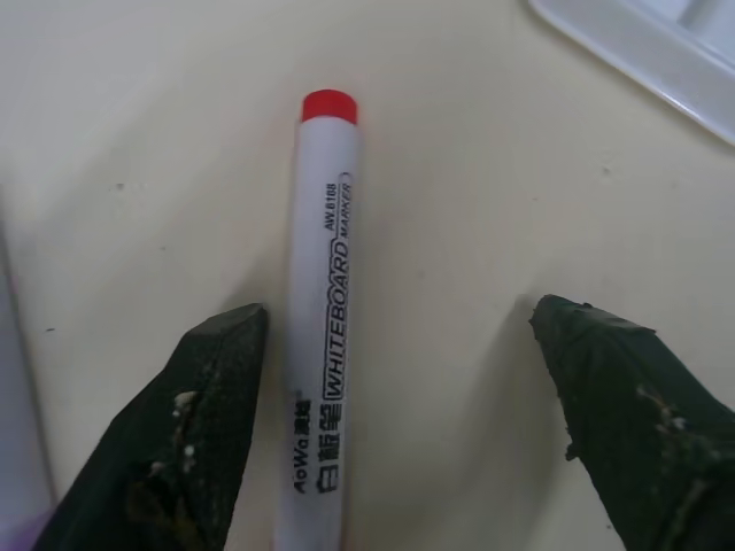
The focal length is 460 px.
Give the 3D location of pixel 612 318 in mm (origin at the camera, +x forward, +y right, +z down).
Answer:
(82, 45, 7)

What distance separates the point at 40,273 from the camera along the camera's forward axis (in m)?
0.104

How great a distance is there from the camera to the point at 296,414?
3.60 inches

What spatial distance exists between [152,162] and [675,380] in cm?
11.4

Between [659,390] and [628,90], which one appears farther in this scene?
[628,90]

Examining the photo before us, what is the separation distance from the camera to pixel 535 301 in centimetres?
10.9

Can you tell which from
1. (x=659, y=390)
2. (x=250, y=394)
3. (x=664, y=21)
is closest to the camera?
(x=659, y=390)

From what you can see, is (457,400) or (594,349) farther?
(457,400)

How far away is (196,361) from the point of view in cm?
7.1

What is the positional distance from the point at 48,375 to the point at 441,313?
90 millimetres

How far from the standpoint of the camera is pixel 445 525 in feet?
0.323

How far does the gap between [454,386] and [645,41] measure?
0.102 metres

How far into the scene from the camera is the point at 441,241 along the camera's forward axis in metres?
0.109

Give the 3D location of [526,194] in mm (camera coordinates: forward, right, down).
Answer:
(112, 40, -21)

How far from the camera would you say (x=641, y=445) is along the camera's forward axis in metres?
0.065

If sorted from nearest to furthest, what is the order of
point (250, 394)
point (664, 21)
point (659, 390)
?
point (659, 390) → point (250, 394) → point (664, 21)

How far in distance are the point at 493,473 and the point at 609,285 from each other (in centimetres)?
5.3

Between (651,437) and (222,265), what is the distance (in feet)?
0.295

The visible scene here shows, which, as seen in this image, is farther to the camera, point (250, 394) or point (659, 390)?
point (250, 394)

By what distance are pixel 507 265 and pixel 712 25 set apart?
3.30 inches

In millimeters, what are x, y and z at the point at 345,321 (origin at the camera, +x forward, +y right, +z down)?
(98, -5, 10)

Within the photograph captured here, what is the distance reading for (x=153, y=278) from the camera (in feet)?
0.345

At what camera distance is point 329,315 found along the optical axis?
0.096 metres
